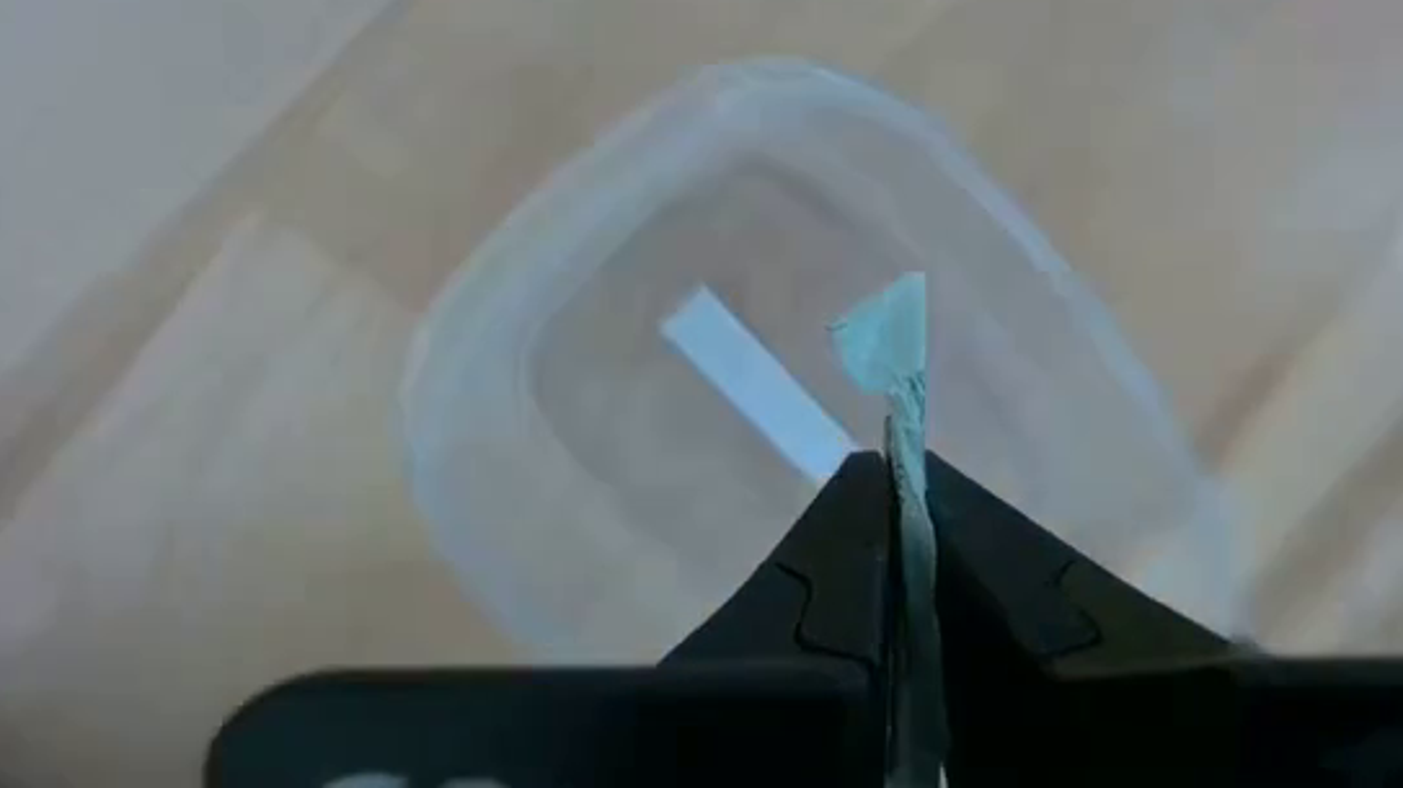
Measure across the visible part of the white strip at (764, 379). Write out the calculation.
True size ≈ 1.2 cm
Edges: (735, 409), (782, 362)
Size in the image = √((782 - 735)² + (409 - 362)²) = 66 px
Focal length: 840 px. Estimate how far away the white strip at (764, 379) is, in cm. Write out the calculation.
Depth = focal length × true size / size in the image = 840 × 1.2 / 66 = 15.3 cm
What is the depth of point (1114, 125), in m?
0.166
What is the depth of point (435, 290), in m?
0.139
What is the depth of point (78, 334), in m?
0.126
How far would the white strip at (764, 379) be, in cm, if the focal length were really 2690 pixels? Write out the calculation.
Depth = focal length × true size / size in the image = 2690 × 1.2 / 66 = 48.9 cm
